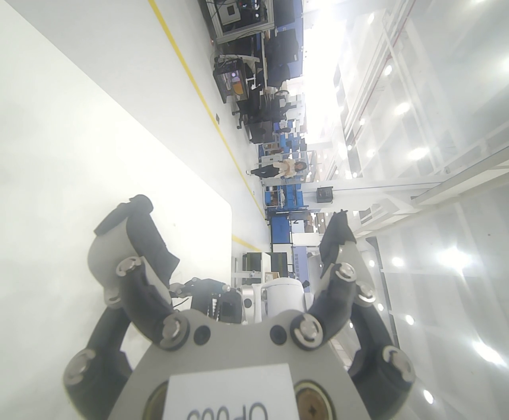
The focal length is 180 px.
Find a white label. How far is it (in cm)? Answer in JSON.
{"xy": [259, 393], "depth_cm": 5.3}
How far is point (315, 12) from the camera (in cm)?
393.2
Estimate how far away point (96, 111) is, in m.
0.299
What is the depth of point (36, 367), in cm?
20.6
